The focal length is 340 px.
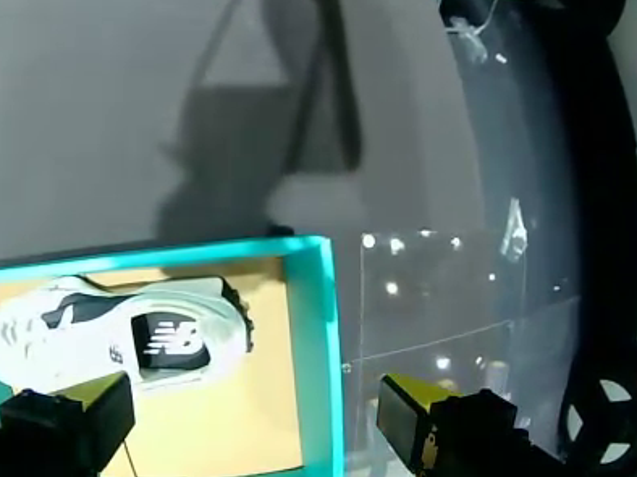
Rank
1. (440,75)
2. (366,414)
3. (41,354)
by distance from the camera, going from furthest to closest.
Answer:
1. (440,75)
2. (366,414)
3. (41,354)

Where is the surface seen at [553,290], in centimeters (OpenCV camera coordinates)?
(126.3, 24.8, 149.0)

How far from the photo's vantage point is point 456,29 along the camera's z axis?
1.349 metres

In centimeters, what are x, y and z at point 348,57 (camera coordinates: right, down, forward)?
(4.3, -22.3, 38.1)

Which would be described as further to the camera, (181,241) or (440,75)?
(440,75)

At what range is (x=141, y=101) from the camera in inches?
12.36

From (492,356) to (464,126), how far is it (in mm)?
330

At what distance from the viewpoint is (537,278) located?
1.452m

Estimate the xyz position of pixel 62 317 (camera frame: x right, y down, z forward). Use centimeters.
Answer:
(-21.3, 6.5, 22.2)

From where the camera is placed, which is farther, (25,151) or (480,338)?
(480,338)

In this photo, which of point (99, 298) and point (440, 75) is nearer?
point (99, 298)

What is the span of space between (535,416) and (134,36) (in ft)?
7.399

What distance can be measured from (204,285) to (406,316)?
0.784ft

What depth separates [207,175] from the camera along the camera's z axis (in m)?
0.335

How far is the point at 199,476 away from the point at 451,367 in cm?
35.6

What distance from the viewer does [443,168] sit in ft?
1.364

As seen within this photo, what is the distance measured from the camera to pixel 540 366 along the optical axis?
4.790 ft

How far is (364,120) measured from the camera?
0.385 metres

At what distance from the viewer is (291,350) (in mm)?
352

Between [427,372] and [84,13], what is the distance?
25.37 inches

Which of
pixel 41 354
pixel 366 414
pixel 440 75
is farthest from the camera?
pixel 440 75

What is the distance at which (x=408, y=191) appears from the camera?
400 millimetres

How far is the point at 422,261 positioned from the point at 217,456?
0.340 metres
